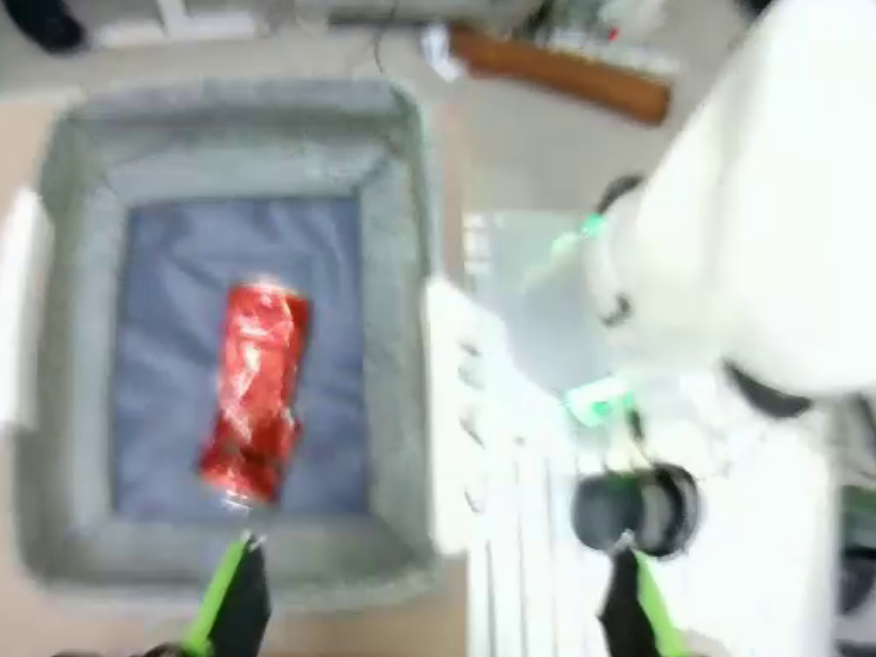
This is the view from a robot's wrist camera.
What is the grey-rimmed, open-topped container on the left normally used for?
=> Holding or storing items
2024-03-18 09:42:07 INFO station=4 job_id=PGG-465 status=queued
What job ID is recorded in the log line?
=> PGG-465
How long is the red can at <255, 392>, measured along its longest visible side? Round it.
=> 12 centimeters
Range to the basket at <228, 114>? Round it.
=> 33 centimeters
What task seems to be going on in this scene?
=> A robot picking or placing items in a bin
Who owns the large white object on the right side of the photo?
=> I can't tell who owns it from the photo.
